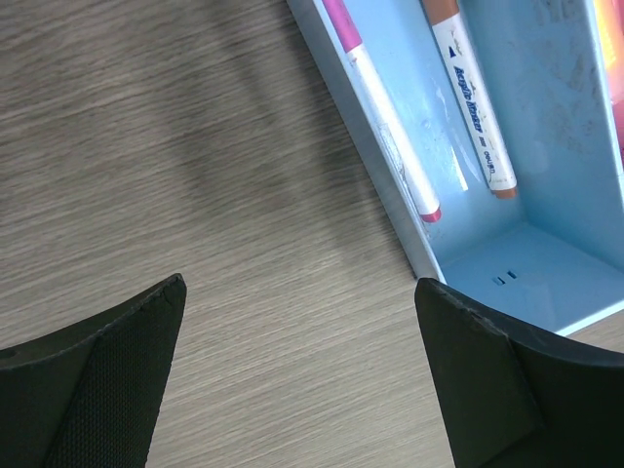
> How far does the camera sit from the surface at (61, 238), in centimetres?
Somewhere near 18cm.
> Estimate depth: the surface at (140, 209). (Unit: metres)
0.19m, roughly.
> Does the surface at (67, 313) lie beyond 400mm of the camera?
No.
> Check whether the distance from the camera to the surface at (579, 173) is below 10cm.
No.
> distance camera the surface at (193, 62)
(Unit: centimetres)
The depth is 17cm.
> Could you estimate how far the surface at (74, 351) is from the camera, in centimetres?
8cm.
